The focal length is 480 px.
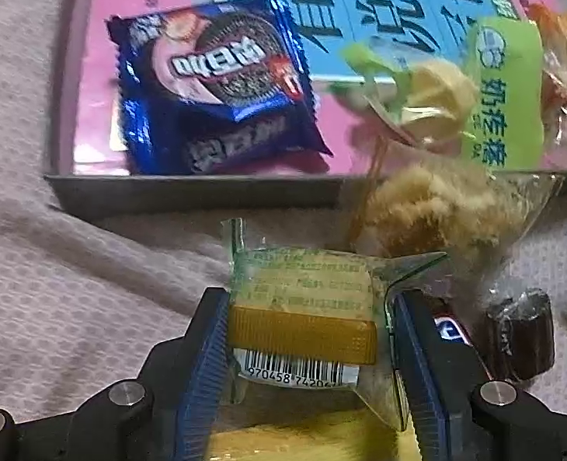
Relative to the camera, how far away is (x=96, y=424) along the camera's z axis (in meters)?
0.072

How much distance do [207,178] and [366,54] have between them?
8.4 cm

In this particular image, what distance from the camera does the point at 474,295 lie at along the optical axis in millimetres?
151

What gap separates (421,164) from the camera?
12.9cm

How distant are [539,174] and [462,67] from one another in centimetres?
6.3

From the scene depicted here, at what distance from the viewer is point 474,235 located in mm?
131

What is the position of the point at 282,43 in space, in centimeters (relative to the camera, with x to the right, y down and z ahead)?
(-0.1, -6.5, 15.8)

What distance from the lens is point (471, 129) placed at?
180mm

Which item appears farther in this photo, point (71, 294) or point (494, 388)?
point (71, 294)

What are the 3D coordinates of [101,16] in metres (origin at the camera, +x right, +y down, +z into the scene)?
(-0.075, -0.083, 0.169)

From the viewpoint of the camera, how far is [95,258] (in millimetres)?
131

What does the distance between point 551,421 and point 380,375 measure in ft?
0.149

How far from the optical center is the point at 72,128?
146mm

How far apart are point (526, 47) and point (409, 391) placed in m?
0.158

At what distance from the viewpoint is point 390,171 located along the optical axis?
0.431 ft

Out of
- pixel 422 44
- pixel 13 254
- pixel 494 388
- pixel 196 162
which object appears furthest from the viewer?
pixel 422 44

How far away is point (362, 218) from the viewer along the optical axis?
136mm

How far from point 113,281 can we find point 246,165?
0.186 ft

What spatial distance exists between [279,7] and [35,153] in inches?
4.09

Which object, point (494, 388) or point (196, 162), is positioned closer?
point (494, 388)

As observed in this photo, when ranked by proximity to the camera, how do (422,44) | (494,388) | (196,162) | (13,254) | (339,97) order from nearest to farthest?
(494,388), (13,254), (196,162), (339,97), (422,44)

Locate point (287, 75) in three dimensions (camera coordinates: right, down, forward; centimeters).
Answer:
(0.1, -5.1, 15.2)
